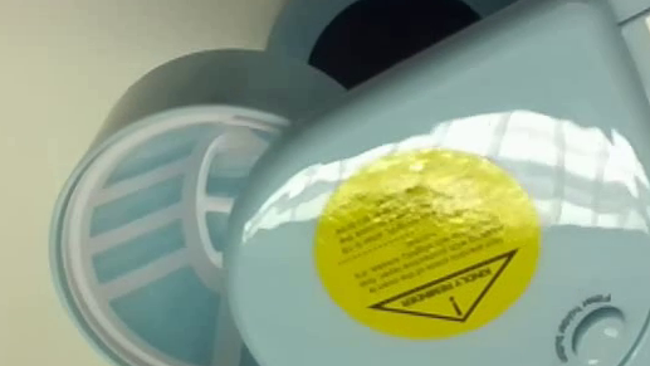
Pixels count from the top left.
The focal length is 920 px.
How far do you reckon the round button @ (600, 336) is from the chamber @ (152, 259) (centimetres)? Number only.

15.2

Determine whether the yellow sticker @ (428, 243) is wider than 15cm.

No.

